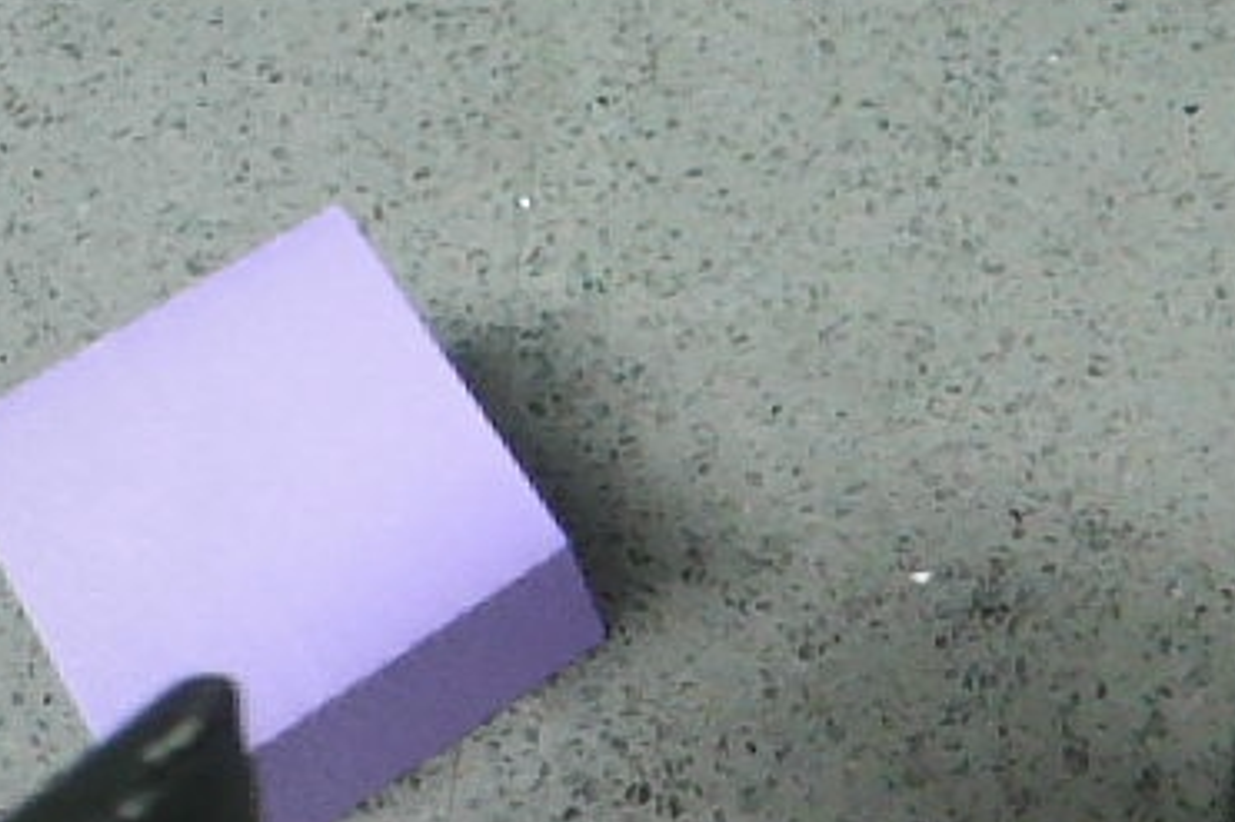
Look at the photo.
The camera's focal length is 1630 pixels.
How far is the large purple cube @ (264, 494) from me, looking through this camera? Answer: 212 mm
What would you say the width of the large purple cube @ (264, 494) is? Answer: 60 mm
